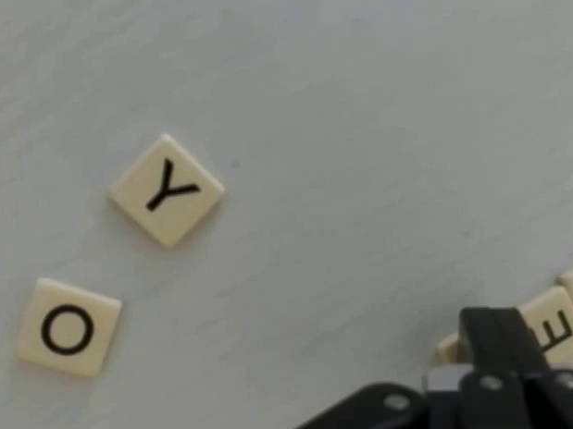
**How wide do my fingers need to spread to hold the tile at (165, 190) (metres)?**
0.019 m

